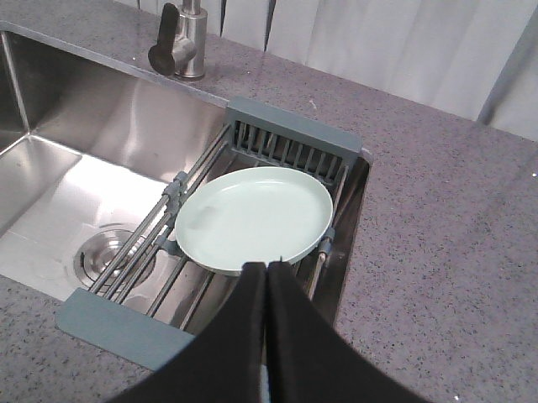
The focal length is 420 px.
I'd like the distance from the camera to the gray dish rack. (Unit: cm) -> 59 cm
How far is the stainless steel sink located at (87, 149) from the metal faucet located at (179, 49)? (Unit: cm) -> 27 cm
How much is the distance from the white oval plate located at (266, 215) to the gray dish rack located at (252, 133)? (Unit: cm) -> 14 cm
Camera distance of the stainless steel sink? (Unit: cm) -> 70 cm
